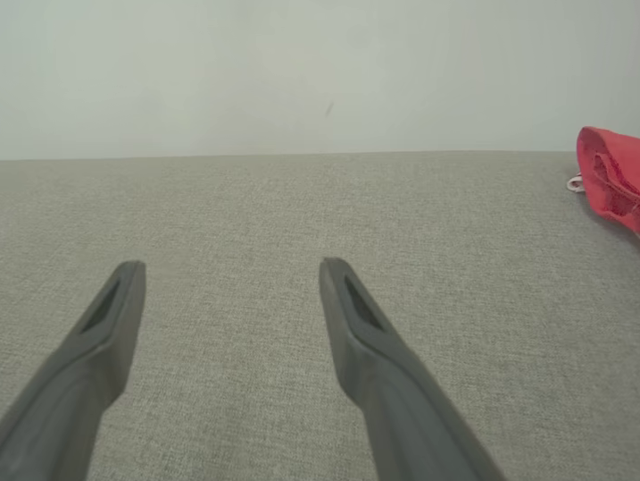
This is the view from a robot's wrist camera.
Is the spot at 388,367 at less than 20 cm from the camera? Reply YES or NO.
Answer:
YES
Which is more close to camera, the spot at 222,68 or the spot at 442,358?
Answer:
spot at 442,358
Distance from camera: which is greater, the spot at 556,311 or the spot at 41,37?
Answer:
spot at 41,37
